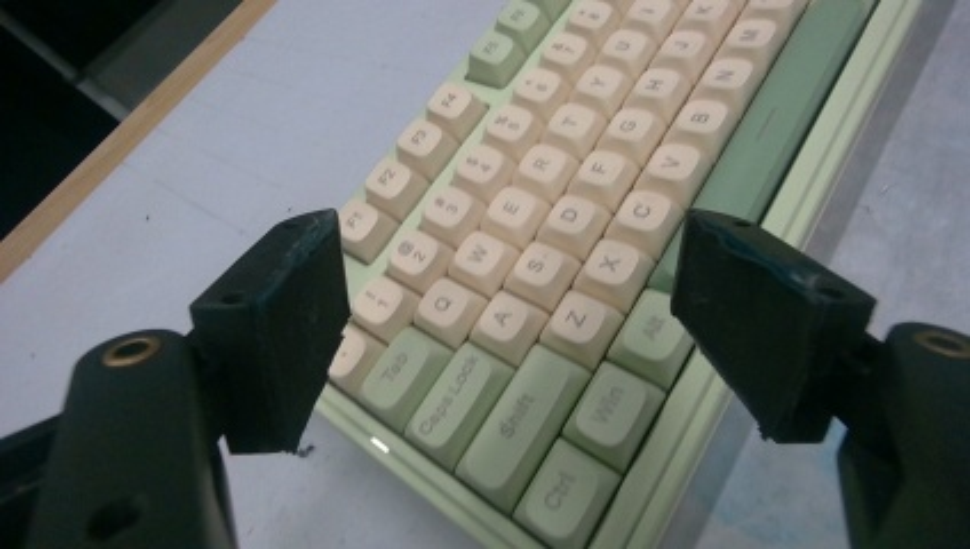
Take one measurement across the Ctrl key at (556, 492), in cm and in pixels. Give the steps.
Actual size ≈ 1.7 cm
Edge pixels: (533, 479), (598, 517)
Apparent size = √((598 - 533)² + (517 - 479)²) = 75 px
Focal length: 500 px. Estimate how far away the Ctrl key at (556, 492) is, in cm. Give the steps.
Distance from the camera = focal length × actual size / apparent size = 500 × 1.7 / 75 = 11.3 cm
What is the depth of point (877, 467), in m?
0.064
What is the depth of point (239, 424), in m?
0.077
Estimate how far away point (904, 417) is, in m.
0.060
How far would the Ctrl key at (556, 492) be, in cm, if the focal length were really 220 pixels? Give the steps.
Distance from the camera = focal length × actual size / apparent size = 220 × 1.7 / 75 = 5.0 cm
